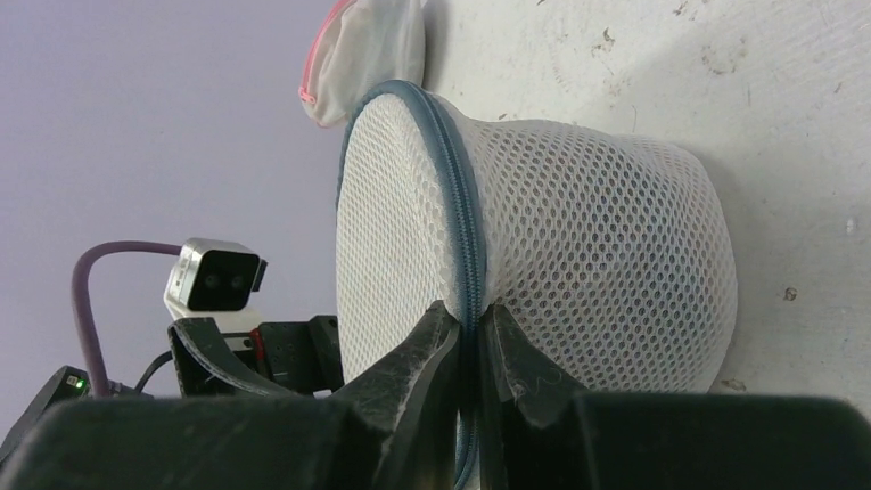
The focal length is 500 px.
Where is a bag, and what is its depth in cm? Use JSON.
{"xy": [367, 51], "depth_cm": 52.3}
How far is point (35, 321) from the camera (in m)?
0.61
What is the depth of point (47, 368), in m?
0.61
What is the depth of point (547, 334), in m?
0.15
